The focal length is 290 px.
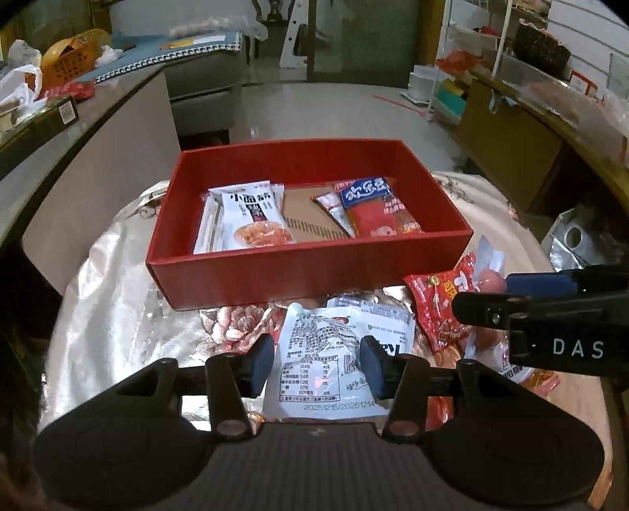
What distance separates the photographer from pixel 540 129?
487 mm

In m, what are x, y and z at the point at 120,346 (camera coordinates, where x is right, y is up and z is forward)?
(-0.183, -0.069, 0.223)

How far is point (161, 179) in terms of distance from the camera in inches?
22.90

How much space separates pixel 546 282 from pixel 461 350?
0.103 metres

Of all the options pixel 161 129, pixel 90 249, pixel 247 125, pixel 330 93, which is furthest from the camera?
pixel 330 93

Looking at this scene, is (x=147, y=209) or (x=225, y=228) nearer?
(x=225, y=228)

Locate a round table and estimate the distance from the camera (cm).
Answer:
[117, 314], 24.0 cm

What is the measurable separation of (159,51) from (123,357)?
851mm

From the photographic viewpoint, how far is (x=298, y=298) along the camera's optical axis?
0.269 meters

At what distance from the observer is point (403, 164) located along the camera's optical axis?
0.349 meters

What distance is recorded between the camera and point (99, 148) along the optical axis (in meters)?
0.309

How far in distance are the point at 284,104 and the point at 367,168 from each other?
3.773 feet

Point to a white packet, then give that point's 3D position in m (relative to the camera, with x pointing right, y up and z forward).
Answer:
[334, 353], at (0.009, -0.040, 0.140)

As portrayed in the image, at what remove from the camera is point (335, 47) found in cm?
142.8

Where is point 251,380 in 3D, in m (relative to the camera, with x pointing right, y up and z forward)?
(-0.023, -0.038, 0.098)

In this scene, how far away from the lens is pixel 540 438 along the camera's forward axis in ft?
0.142

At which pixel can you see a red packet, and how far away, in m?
(436,310), 0.253 m

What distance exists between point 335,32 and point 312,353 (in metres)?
1.948

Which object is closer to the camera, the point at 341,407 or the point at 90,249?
the point at 341,407

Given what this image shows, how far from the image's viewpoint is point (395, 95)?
146.8cm

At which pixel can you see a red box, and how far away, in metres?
(274, 271), 0.231 metres
